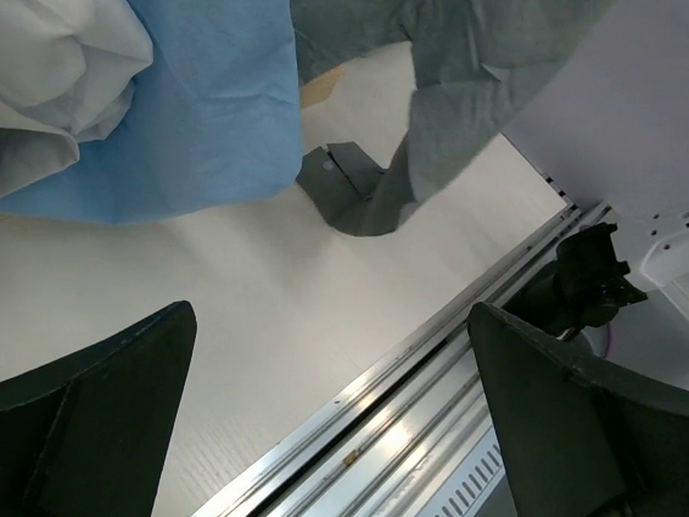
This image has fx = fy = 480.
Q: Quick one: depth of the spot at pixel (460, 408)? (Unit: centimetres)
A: 49.1cm
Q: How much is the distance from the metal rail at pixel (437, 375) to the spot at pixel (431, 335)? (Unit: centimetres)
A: 4.6cm
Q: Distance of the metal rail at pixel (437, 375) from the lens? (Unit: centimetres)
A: 50.1cm
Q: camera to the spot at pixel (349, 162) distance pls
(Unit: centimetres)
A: 60.0cm
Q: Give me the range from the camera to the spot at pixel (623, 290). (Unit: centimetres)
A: 46.0cm
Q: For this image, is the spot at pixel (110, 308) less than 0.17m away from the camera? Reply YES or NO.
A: NO
